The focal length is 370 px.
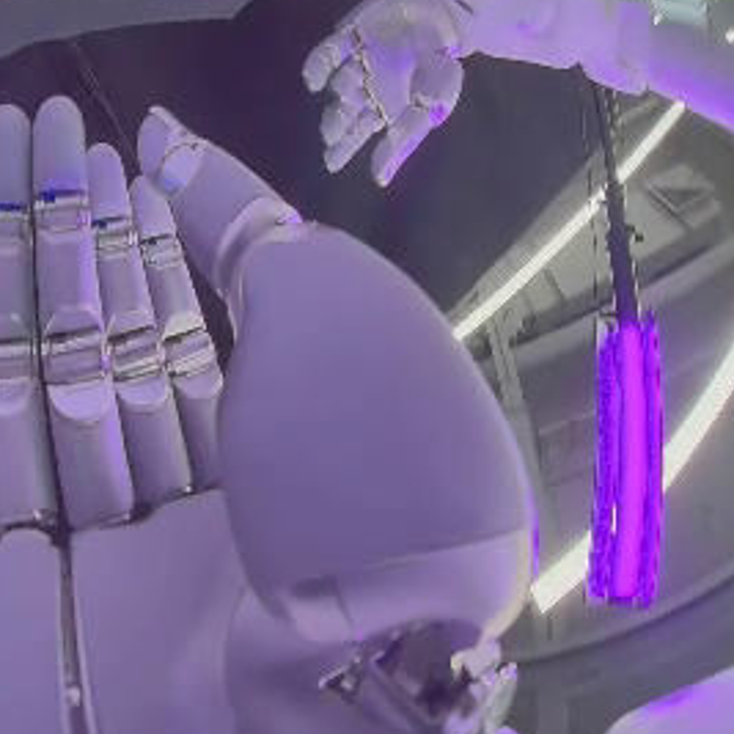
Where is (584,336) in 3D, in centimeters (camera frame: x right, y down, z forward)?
(180.2, -11.8, 289.8)

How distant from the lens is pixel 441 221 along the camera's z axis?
122.1cm

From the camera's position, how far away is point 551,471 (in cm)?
287.0

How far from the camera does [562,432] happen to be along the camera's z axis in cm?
279.2

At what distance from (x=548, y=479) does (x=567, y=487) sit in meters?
0.163

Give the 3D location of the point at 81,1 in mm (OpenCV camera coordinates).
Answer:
(-243, -258, 188)

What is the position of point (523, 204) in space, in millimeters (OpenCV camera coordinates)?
(617, -456, 1328)

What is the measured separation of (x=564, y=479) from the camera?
2.793 metres

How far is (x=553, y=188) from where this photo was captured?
1.354 m

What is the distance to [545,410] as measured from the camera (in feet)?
9.257

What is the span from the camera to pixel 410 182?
1110 mm

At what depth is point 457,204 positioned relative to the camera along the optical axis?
1212mm

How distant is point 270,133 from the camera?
892mm
